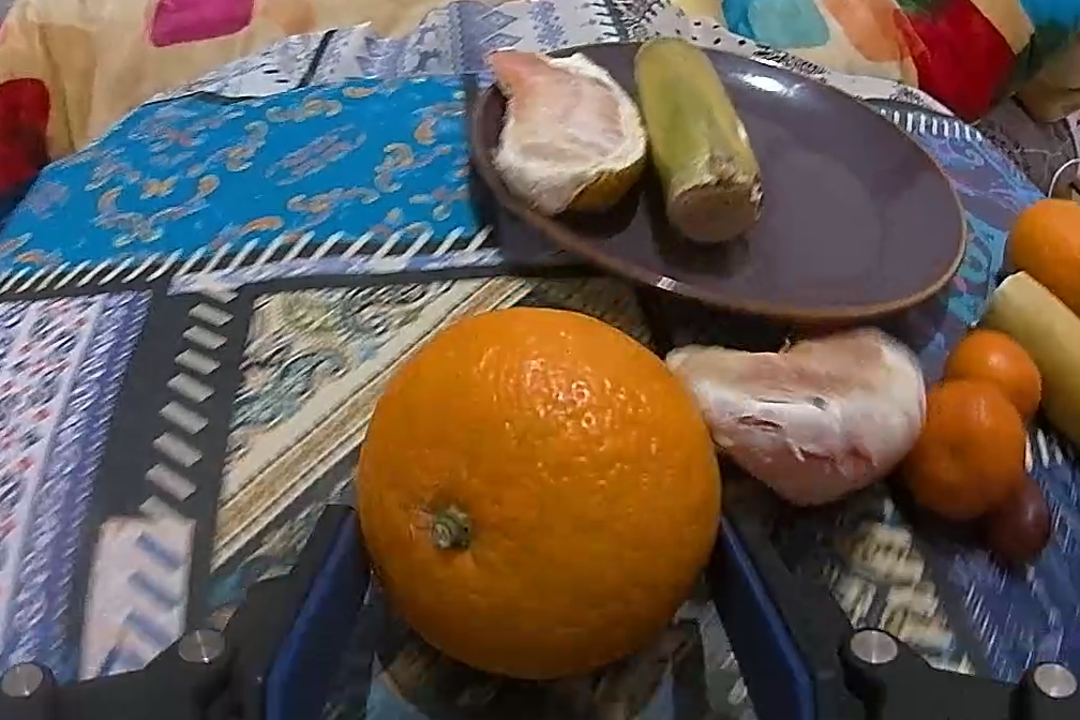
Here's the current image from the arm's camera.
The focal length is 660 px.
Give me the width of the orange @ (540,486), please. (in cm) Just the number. 5.9
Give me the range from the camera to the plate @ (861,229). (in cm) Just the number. 22.6
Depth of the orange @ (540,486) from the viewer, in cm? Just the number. 9.3
